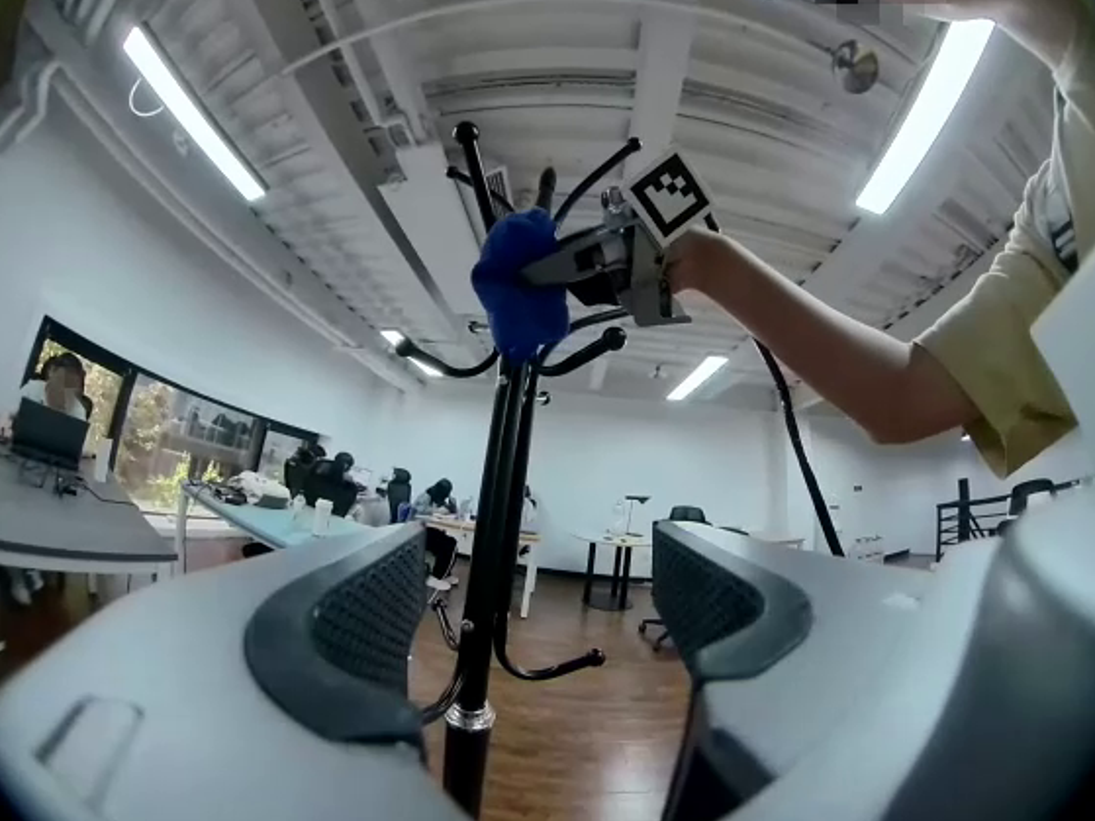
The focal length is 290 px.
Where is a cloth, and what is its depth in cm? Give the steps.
Position in the image: (529, 318)
Endpoints: (508, 216), (530, 358)
Apparent size = sqrt((530 - 508)^2 + (358 - 216)^2) = 144 px
Real size ≈ 13.7 cm
Distance from the camera = focal length * real size / apparent size = 290 * 13.7 / 144 = 27.6 cm
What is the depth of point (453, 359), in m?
4.153
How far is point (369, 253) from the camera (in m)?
2.396
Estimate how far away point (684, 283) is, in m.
0.265
